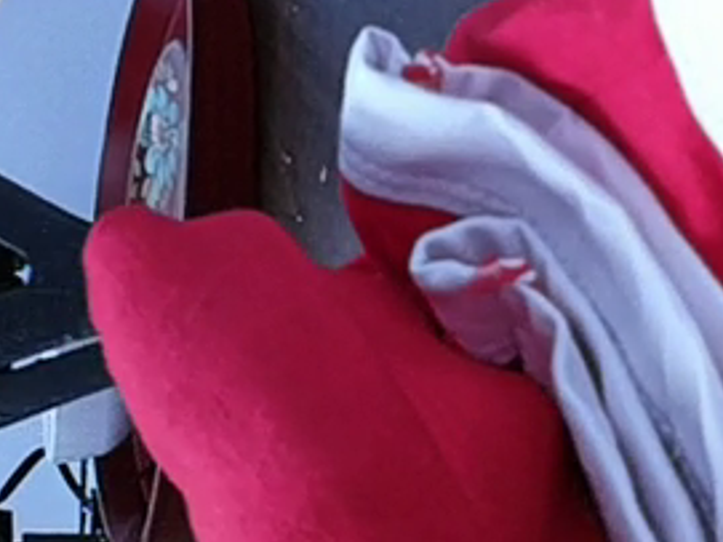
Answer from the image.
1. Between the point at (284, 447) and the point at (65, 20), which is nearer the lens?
the point at (284, 447)
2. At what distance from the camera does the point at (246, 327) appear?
3.4 in
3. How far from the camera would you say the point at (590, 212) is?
3.8 in
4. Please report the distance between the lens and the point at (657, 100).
3.8 in
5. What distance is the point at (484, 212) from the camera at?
4.2 in
